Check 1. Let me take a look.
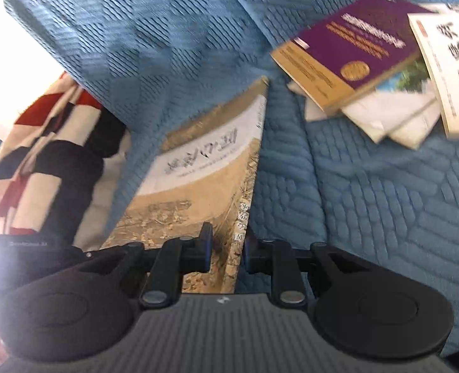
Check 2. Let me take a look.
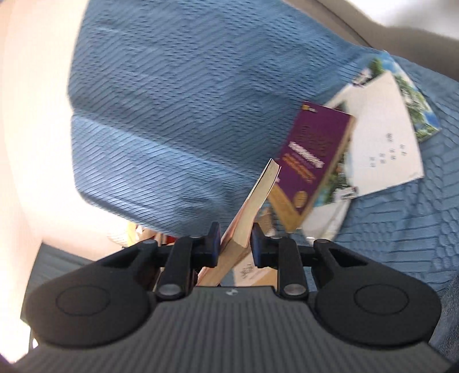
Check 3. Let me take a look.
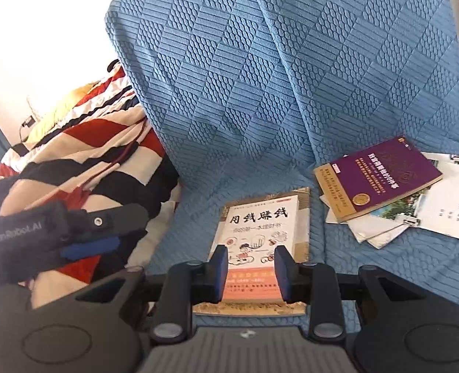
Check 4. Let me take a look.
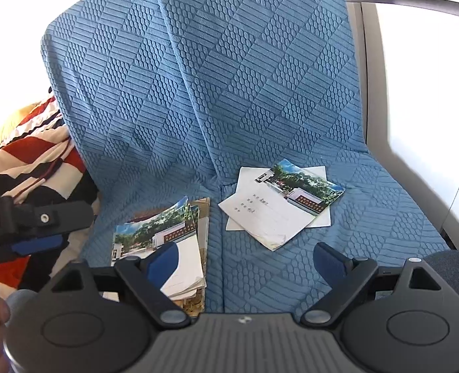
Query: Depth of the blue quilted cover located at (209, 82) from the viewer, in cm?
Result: About 43.3 cm from the camera.
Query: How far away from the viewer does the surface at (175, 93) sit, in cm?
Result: 47.5 cm from the camera.
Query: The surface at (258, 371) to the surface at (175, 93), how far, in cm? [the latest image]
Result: It comes to 50.7 cm.
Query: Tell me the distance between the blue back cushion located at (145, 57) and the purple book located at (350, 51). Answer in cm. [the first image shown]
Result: They're about 33.2 cm apart.
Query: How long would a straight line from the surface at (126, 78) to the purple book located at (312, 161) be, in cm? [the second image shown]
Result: Looks like 36.9 cm.
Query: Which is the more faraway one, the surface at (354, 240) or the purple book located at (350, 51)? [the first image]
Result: The purple book located at (350, 51), I'd say.
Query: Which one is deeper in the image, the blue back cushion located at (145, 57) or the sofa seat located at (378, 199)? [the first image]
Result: The blue back cushion, by depth.
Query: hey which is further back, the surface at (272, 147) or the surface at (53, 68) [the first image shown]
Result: The surface at (53, 68) lies farther out.
